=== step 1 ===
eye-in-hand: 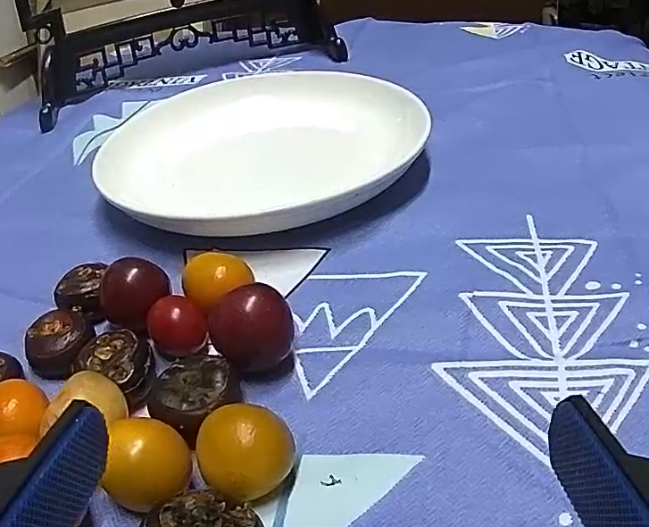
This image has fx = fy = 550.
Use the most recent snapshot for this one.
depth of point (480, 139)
433 millimeters

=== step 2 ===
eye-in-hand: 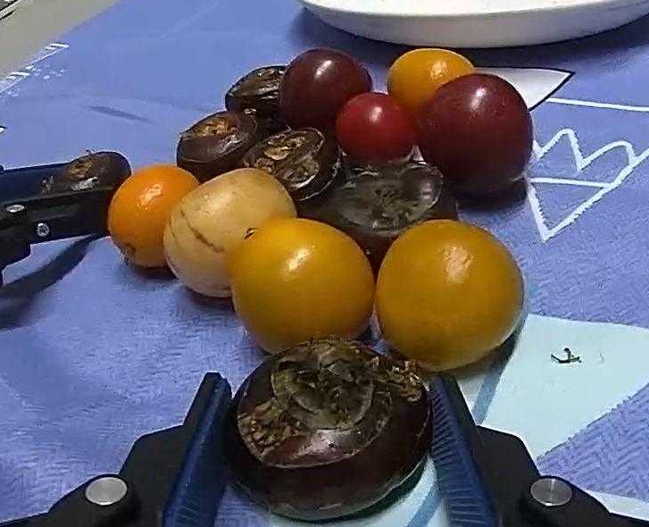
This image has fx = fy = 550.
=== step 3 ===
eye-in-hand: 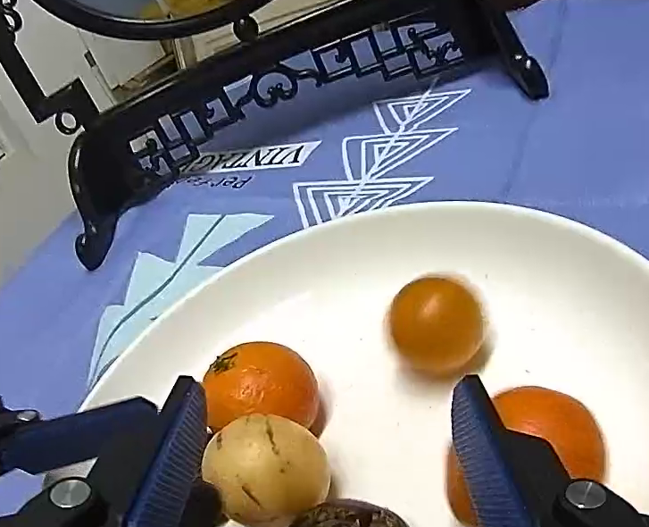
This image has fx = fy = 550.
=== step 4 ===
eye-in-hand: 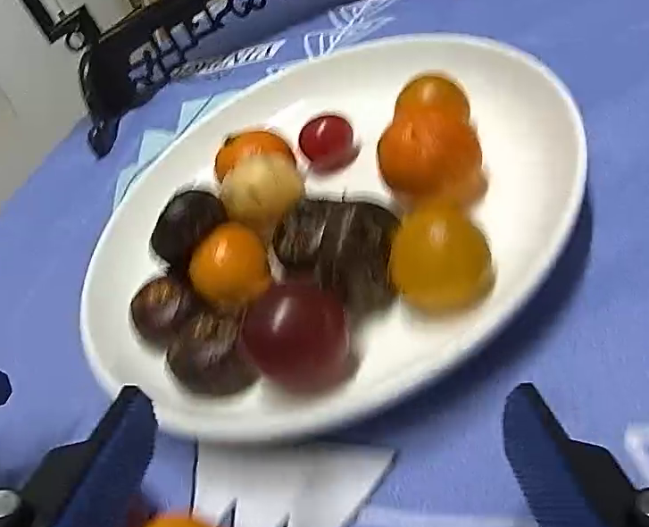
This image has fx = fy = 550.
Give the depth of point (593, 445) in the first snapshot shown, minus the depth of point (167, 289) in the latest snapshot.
-160 millimeters

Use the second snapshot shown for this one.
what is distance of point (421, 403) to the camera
109 millimeters

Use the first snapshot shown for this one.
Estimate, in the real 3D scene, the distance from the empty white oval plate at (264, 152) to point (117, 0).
1288 millimeters

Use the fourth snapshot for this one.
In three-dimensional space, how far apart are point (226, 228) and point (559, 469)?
185 millimeters

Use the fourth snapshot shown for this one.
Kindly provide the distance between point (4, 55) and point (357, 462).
1472 millimeters

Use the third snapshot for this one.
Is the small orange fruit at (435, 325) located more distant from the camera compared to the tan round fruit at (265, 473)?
yep

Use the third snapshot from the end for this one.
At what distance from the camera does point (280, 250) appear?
135 millimeters

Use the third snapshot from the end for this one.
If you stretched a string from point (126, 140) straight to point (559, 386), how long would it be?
251 millimeters

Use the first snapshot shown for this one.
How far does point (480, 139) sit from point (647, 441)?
300 millimeters

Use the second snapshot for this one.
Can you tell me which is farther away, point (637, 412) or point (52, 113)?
point (52, 113)

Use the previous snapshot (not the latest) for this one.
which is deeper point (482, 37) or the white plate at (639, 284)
point (482, 37)

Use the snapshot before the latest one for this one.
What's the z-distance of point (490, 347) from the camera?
202 millimeters

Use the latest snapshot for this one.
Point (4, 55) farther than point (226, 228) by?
962 millimeters

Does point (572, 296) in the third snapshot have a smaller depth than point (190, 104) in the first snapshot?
yep

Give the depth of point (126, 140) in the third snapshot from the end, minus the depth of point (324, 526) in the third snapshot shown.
138 millimeters

